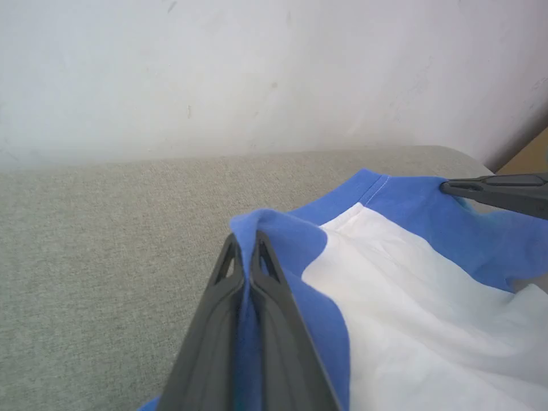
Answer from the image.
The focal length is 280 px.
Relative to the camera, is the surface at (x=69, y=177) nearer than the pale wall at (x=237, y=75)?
yes

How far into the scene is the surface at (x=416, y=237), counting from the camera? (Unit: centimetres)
27.6

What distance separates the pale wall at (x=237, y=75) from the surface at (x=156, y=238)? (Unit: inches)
10.2

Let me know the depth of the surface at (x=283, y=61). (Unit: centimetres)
38.9

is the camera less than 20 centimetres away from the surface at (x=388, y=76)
no

